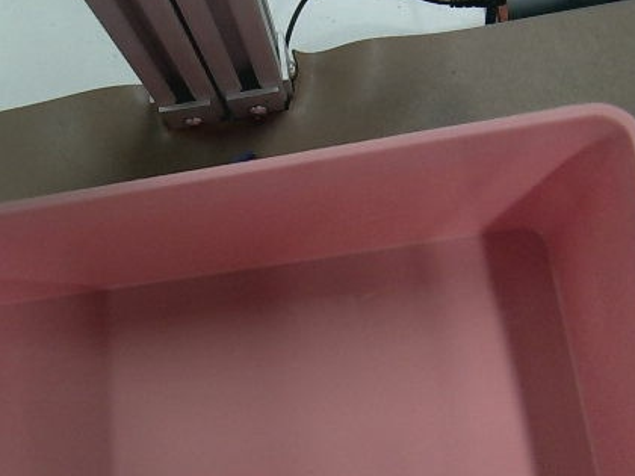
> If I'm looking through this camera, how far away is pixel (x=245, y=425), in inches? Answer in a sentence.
The distance from the camera to pixel (x=245, y=425) is 12.3 inches.
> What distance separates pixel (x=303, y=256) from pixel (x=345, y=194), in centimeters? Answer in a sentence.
The estimated distance from pixel (x=345, y=194) to pixel (x=303, y=256) is 6.6 centimeters.
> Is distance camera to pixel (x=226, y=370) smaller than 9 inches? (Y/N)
N
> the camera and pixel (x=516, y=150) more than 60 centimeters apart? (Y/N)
N
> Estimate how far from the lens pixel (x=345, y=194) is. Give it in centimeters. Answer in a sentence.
Measured from the camera, pixel (x=345, y=194) is 26.6 centimeters away.
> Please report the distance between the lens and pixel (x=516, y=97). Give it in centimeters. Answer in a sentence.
The estimated depth of pixel (x=516, y=97) from the camera is 34.5 centimeters.
